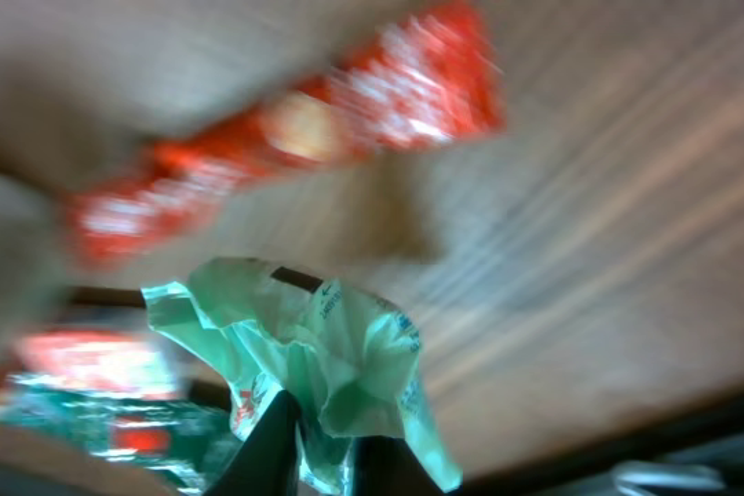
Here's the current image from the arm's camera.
fingers -> the packet at [403, 98]: lateral, vertical, depth?
=> Right 2.1 cm, up 5.7 cm, forward 5.5 cm.
